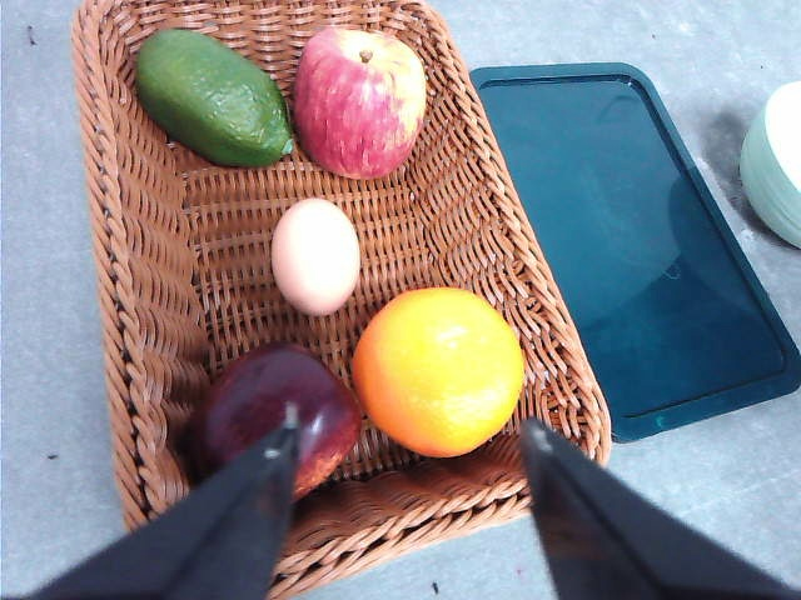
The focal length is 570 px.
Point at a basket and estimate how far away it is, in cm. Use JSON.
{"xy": [182, 224], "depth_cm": 29.4}
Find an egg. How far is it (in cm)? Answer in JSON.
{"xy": [316, 259], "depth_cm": 26.6}
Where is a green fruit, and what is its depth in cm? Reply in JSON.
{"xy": [215, 103], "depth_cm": 27.9}
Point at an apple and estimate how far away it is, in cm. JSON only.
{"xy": [359, 80], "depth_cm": 27.8}
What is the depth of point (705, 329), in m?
0.368
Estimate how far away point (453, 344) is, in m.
0.241
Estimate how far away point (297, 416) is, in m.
0.212
